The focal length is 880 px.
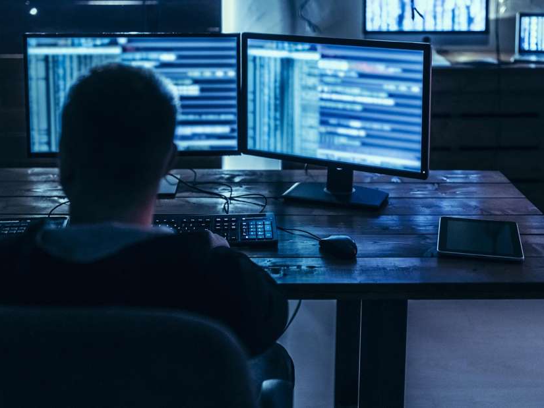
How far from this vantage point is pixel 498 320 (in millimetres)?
3213

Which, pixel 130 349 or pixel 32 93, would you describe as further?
pixel 32 93

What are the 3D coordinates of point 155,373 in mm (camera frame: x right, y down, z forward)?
(-126, 184, 953)

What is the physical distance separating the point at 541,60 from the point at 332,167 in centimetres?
236

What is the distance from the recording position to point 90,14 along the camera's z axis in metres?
4.25

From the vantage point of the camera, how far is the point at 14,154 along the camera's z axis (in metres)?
4.39

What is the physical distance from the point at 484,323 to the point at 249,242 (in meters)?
1.60

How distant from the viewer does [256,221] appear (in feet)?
6.39

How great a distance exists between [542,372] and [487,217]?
92 centimetres

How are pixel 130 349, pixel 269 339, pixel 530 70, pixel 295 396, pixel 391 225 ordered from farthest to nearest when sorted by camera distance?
pixel 530 70 > pixel 295 396 > pixel 391 225 > pixel 269 339 > pixel 130 349

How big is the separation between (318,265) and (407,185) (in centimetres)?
74

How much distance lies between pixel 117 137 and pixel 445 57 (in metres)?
3.45

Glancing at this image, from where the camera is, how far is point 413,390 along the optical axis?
2.66 metres

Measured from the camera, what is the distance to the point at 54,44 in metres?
2.27

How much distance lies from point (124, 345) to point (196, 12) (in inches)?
140

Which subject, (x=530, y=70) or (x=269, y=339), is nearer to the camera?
(x=269, y=339)

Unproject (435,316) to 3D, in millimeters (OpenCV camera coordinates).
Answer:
(611, 419, 3255)

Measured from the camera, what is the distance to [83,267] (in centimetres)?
105

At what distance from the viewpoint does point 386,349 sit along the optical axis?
1749mm

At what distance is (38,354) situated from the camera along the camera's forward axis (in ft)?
3.11

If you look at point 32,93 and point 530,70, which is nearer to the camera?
point 32,93

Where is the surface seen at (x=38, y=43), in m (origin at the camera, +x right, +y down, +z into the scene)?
(-0.60, -0.41, 2.27)

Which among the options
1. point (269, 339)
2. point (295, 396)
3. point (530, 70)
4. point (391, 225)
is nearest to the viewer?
point (269, 339)
